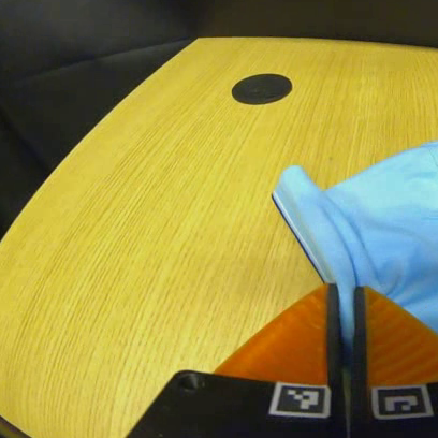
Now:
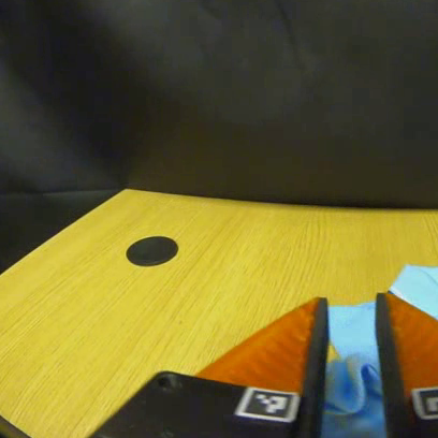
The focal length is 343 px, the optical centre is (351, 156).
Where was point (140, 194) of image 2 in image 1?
[219, 40]
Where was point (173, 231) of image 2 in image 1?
[277, 68]
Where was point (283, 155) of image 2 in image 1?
out of view
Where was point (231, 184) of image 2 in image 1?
[336, 26]
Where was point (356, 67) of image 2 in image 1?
out of view
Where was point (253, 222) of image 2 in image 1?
[365, 63]
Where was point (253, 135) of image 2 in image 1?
out of view
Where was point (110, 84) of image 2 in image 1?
out of view
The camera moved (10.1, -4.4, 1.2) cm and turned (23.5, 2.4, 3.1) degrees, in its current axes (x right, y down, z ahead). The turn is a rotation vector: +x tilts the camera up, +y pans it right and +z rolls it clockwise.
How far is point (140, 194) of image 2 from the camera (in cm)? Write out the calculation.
Same point in image 1: (219, 40)
Lens distortion: too large to triangulate
Depth by eye ≈ 38.2 cm
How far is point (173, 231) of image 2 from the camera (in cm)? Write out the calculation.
Same point in image 1: (277, 68)
Lens distortion: too large to triangulate
Depth by eye ≈ 31.4 cm
